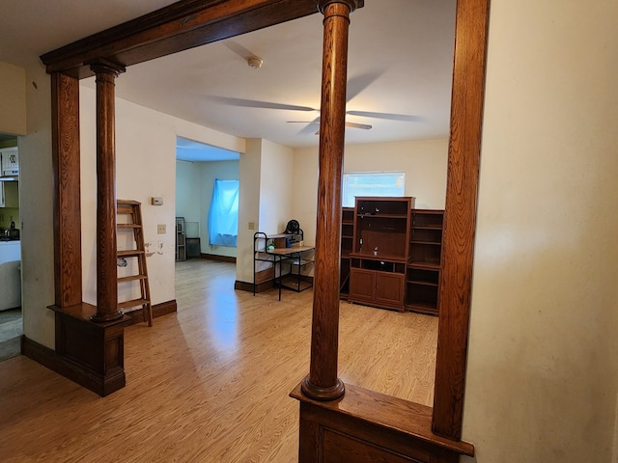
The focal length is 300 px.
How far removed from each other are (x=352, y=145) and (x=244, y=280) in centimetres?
300

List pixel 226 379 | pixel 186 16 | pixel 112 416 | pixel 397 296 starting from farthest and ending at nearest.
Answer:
pixel 397 296 → pixel 226 379 → pixel 112 416 → pixel 186 16

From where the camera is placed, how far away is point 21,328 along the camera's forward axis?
11.0 ft

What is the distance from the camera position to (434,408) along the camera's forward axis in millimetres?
1142

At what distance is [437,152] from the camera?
469cm

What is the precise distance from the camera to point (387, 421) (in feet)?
3.91

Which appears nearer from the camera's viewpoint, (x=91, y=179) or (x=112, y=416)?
(x=112, y=416)

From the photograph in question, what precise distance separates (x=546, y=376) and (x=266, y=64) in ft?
8.20

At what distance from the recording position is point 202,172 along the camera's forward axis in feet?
26.5

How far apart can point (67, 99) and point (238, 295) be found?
332 centimetres

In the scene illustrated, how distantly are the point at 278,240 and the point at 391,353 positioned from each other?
2.86 m

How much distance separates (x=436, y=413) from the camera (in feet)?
3.72

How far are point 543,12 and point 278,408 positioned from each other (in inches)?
98.5

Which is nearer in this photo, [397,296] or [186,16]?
[186,16]

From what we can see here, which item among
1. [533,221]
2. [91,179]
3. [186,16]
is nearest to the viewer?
[533,221]

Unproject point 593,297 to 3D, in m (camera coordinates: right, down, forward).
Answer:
(0.90, 0.21, 0.96)

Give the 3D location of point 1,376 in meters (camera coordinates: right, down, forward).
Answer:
(-2.46, 1.16, 2.42)

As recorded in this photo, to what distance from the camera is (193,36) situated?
5.80 ft

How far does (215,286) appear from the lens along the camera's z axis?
5383 mm

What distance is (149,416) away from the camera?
2.04m

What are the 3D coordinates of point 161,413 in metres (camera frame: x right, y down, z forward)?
(-1.01, 1.25, 2.07)

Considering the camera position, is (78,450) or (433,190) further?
(433,190)

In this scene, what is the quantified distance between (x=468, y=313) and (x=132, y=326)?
364 centimetres
